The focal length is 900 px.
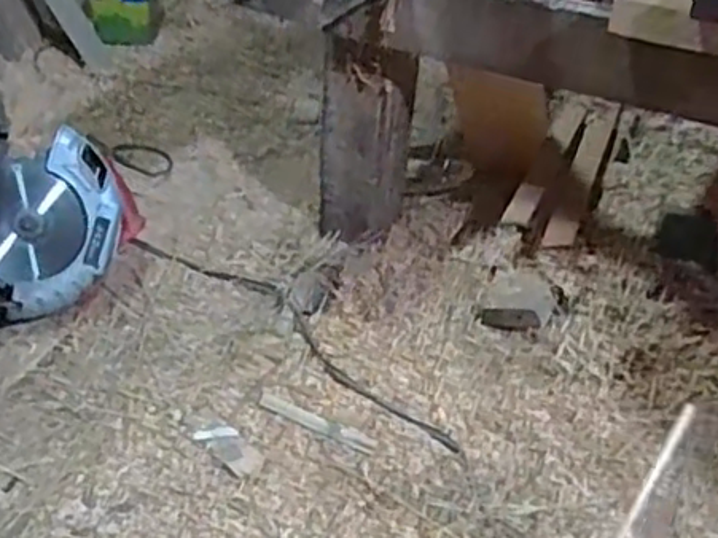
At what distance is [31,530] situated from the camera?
975 millimetres

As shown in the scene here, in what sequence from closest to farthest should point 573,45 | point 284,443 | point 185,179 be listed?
point 573,45
point 284,443
point 185,179

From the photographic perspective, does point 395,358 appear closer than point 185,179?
Yes

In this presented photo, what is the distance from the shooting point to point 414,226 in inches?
52.48

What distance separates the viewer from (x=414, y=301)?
122.5cm

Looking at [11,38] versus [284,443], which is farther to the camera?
[11,38]

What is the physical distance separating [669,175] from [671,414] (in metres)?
0.328

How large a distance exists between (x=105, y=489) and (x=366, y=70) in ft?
1.990

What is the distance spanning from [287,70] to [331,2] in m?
1.060

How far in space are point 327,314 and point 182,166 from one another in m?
0.478

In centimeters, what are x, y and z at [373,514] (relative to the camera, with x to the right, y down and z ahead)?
(1.6, 27.9, 101.7)

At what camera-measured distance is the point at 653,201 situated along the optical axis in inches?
47.68

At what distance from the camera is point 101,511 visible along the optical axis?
100.1 centimetres

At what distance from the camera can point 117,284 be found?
1288mm

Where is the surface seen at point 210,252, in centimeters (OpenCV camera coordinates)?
(-22.4, -2.5, 134.8)

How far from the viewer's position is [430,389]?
1.156 m

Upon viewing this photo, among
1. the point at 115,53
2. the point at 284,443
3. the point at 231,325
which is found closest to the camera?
the point at 284,443

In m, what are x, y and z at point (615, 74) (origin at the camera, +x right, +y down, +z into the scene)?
(0.271, -0.206, 0.956)

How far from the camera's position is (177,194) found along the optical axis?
1.469 m

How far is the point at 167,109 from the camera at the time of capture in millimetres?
1699

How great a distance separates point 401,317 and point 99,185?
0.439 meters

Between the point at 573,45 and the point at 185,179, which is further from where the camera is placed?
the point at 185,179

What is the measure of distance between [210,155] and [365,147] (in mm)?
462
